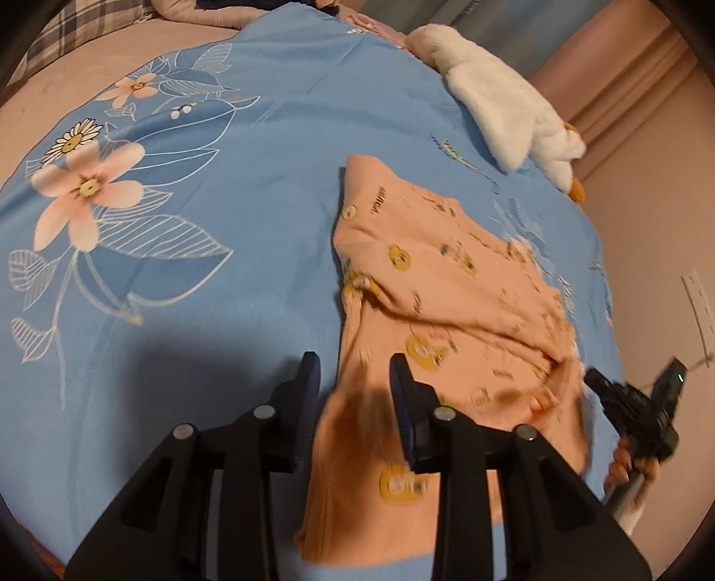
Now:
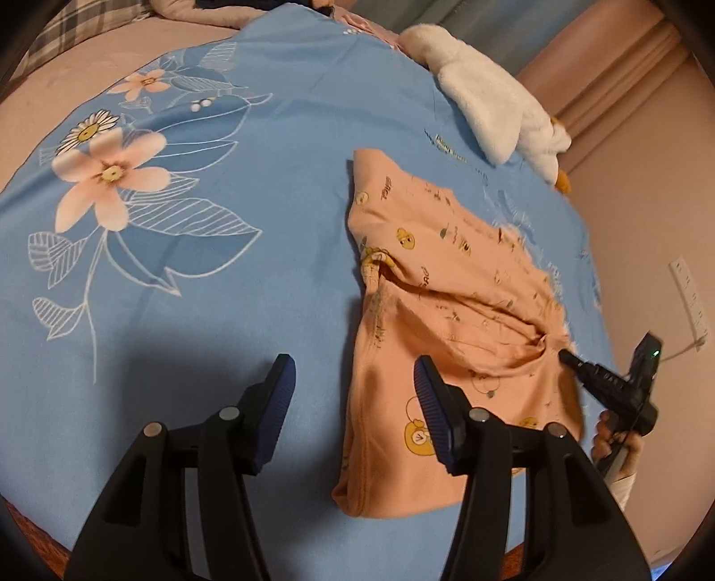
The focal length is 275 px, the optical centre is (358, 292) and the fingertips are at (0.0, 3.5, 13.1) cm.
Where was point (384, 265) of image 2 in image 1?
[369, 292]
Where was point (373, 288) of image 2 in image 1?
[354, 318]
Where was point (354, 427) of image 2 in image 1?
[317, 477]
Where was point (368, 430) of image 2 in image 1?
[331, 481]
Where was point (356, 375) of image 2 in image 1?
[325, 421]
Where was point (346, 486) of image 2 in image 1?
[305, 533]
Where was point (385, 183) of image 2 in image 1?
[377, 195]
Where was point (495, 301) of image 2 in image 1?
[498, 327]
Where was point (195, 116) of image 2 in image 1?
[174, 124]
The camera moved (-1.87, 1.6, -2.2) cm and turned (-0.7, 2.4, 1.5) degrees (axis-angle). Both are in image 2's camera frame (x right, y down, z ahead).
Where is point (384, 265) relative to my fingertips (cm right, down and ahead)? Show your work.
In image 1: (369, 292)
Lens distortion: small
Corrected for the turn = (369, 292) rotated by (0.7, -2.4, -1.5) degrees = (357, 289)
Shift in x = 357 − 384 = -27 px
Pixels from centre = 357 − 358 = -1 px
Depth = (focal length × move right − pixels from centre × move ahead) / shift = (275 × (-1.87) − (-1) × (-2.2)) / (-27) = (-514.25 − 2.2) / (-27) = -516.45 / (-27) = 19.1 cm
Right of the camera = (x − centre x) × depth / focal length = (384 − 358) × 19.1 / 275 = 1.8 cm
Down from the camera = (y − centre y) × depth / focal length = (265 − 292) × 19.1 / 275 = -1.9 cm
Offset = (right, down, depth) − fingertips = (1.8, -1.9, 19.1) − (0.0, 3.5, 13.1) = (1.8, -5.4, 6.0) cm
Between the fingers? no
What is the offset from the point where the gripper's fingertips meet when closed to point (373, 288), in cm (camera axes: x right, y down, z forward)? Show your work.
In image 1: (354, 318)
Lens distortion: small
Corrected for the turn = (354, 318) rotated by (0.7, -2.4, -1.5) degrees = (343, 315)
Shift in x = 343 − 373 = -30 px
Pixels from centre = 343 − 358 = -15 px
Depth = (focal length × move right − pixels from centre × move ahead) / shift = (275 × (-1.87) − (-15) × (-2.2)) / (-30) = (-514.25 − 33) / (-30) = -547.25 / (-30) = 18.2 cm
Right of the camera = (x − centre x) × depth / focal length = (373 − 358) × 18.2 / 275 = 1.0 cm
Down from the camera = (y − centre y) × depth / focal length = (288 − 292) × 18.2 / 275 = -0.3 cm
Offset = (right, down, depth) − fingertips = (1.0, -0.3, 18.2) − (0.0, 3.5, 13.1) = (1.0, -3.8, 5.1) cm
Between the fingers? no
